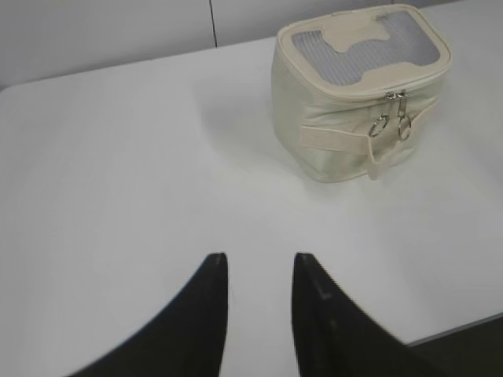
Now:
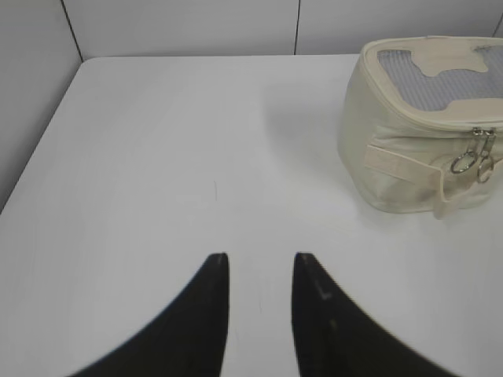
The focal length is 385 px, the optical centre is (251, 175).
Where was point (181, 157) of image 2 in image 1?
[125, 172]
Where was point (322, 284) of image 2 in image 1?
on the gripper
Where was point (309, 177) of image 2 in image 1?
[253, 165]
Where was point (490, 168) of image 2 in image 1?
[409, 125]
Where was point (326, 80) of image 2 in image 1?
[251, 68]
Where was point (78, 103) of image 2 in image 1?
out of view
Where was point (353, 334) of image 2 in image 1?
on the gripper
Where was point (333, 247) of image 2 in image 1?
[288, 226]
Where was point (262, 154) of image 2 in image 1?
[204, 152]
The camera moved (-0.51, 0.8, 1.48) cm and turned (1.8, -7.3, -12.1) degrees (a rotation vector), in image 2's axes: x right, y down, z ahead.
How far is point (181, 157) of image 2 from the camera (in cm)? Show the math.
Same point in image 1: (125, 172)
Lens distortion: small
Without the rotation = (125, 172) rotated by (-1.8, 7.3, 12.1) degrees = (179, 163)
Shift in y = 163 - 157 = 6 px, too small to triangulate
Depth by eye: about 50.6 cm
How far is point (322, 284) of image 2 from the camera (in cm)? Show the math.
Same point in image 1: it moves with the camera, so can't triangulate
Depth by eye: about 9.5 cm
